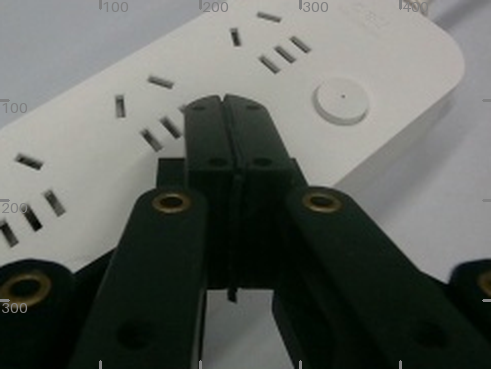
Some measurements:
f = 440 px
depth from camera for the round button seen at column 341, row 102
12cm
